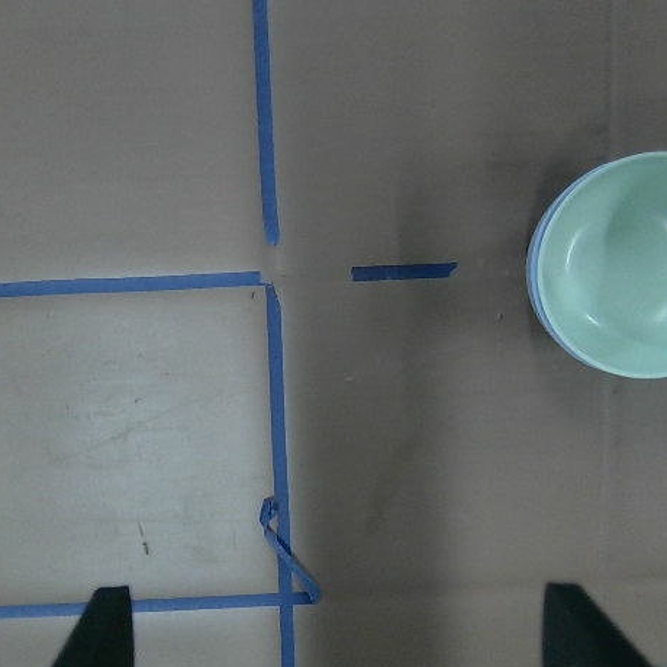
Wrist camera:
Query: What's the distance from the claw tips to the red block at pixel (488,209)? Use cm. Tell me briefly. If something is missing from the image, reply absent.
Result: absent
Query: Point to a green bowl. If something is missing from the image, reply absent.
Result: (645,260)
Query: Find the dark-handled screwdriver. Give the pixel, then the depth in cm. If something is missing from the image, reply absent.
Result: absent
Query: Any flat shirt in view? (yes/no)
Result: No.
